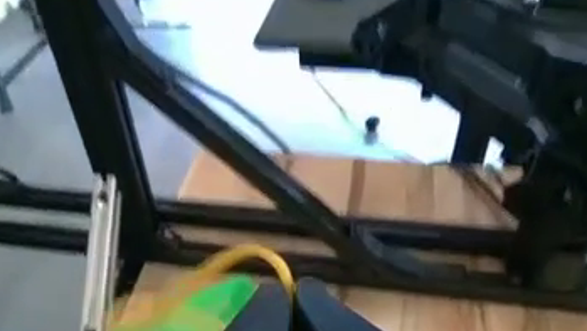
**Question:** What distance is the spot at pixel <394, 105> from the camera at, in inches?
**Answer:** 86.4

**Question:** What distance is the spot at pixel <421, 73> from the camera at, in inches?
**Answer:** 20.1

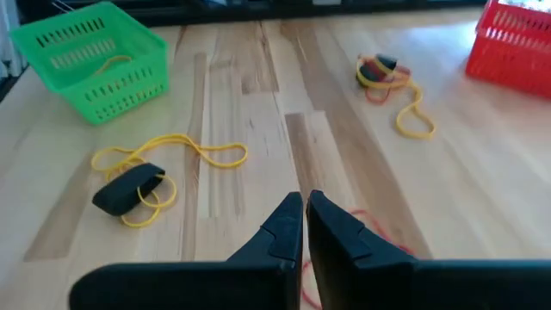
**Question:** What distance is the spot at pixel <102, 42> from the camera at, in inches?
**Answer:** 14.1

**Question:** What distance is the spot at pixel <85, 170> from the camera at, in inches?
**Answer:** 10.0

